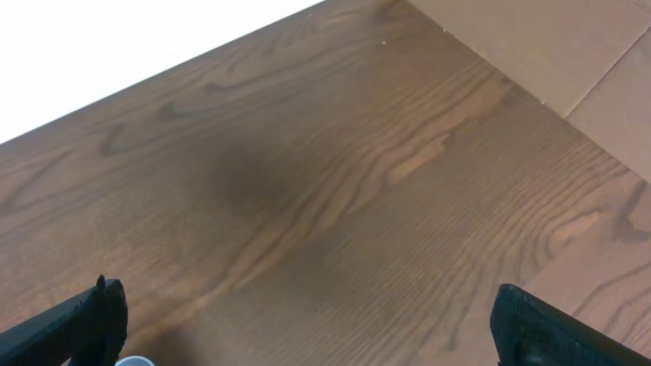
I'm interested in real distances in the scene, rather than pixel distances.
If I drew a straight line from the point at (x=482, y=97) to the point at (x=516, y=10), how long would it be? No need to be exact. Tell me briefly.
approx 125mm
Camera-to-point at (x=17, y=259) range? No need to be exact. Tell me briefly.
Around 402mm.
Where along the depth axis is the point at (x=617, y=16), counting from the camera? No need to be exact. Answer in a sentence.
It's 437mm away.
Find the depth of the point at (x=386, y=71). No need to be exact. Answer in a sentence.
The depth is 584mm.
